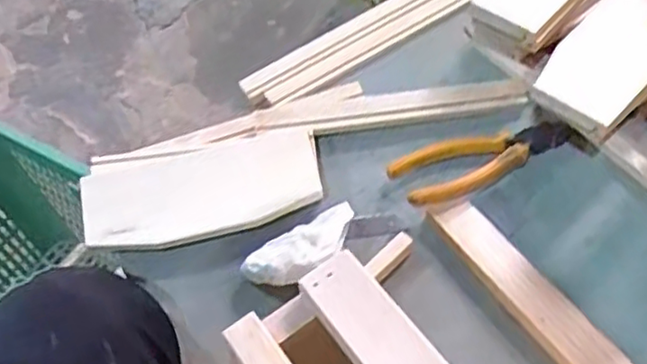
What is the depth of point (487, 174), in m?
0.50
